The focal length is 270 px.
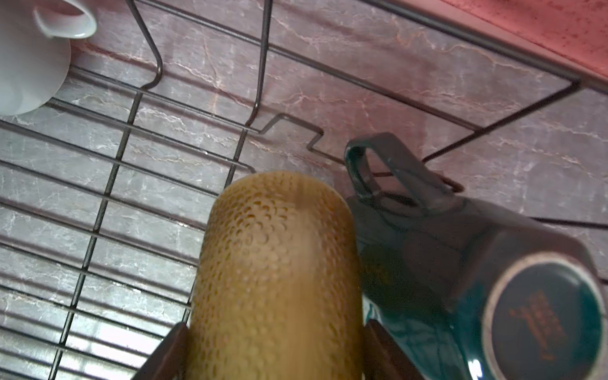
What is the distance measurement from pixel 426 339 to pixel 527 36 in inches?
11.42

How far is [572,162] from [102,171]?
1.320 ft

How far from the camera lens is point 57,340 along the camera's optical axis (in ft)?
0.61

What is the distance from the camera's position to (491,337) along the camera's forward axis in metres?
0.09

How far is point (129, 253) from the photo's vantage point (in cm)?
19.8

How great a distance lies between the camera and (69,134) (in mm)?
189

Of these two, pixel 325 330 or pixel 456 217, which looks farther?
pixel 456 217

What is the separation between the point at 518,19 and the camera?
0.859 feet

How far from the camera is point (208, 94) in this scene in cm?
20.9

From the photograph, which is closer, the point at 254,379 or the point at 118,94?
the point at 254,379

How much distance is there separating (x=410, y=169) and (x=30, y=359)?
295 mm

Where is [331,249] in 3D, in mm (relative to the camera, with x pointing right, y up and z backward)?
(9, -19, -96)

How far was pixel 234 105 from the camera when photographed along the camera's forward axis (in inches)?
8.40

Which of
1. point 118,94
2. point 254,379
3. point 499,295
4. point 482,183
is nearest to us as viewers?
point 254,379

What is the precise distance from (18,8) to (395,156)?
0.704 feet

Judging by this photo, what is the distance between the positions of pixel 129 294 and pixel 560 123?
393 millimetres

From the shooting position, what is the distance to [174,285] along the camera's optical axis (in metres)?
0.20

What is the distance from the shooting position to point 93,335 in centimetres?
19.2

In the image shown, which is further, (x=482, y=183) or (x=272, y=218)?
(x=482, y=183)

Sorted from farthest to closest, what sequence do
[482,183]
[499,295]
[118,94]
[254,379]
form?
[482,183] > [118,94] > [499,295] > [254,379]

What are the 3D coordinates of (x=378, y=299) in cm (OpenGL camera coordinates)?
(3.3, -4.6, -12.6)

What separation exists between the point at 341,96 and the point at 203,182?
0.13m

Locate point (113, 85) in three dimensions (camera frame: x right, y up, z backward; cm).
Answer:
(-15.2, 7.8, -19.5)
